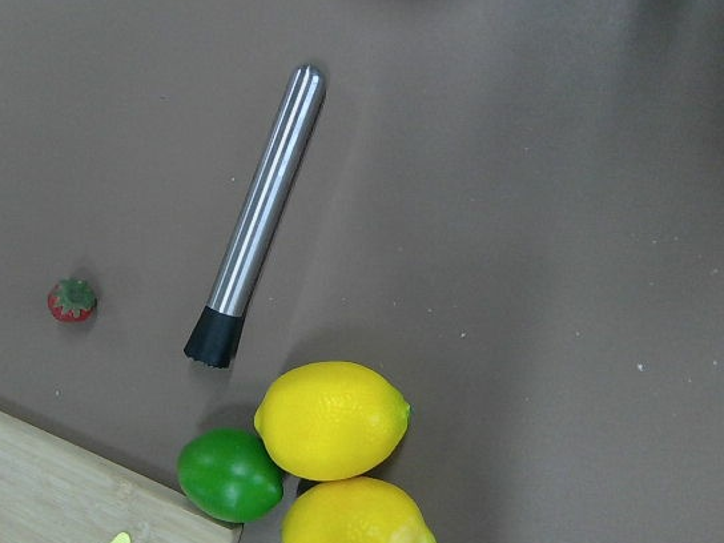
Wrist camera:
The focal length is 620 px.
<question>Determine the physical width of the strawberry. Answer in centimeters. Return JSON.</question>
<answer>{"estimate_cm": 3.3}</answer>
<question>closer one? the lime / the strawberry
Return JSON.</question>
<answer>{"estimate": "lime"}</answer>
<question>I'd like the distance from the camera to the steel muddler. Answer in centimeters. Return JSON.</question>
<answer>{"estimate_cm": 40.2}</answer>
